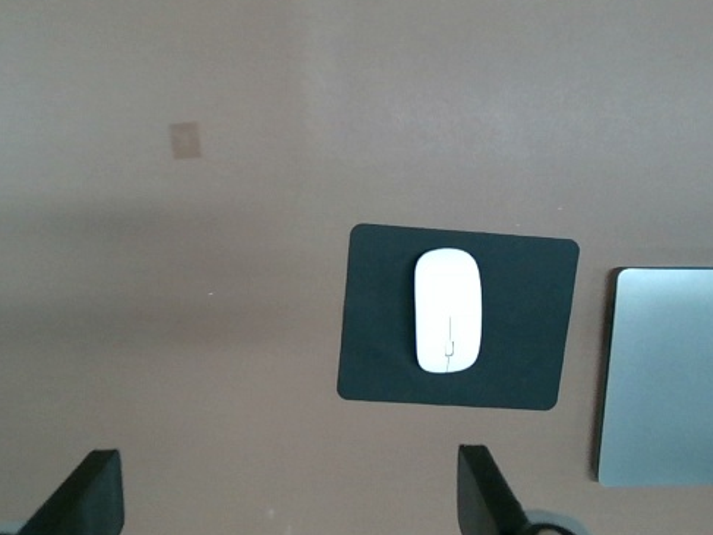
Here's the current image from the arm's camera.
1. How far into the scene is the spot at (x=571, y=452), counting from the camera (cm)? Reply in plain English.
Estimated at 56.4 cm.
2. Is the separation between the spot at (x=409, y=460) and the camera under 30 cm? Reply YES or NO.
NO.
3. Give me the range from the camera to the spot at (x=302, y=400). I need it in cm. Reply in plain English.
It's roughly 52.7 cm from the lens.
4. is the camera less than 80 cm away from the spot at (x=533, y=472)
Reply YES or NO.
YES.
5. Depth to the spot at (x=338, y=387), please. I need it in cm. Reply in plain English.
Estimated at 52.7 cm.
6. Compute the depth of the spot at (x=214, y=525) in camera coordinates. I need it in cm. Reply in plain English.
Around 54.6 cm.
